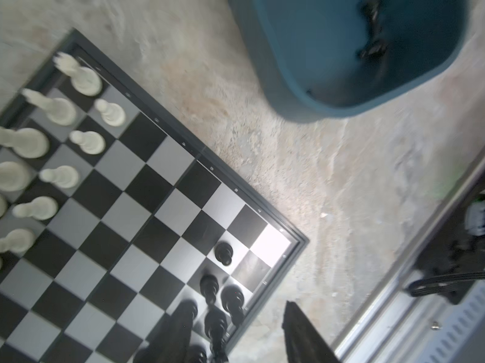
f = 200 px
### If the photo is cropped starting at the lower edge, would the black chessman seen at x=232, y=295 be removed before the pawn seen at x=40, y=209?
yes

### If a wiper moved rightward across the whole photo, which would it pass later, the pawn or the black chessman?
the black chessman

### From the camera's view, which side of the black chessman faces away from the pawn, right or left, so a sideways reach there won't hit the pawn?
right

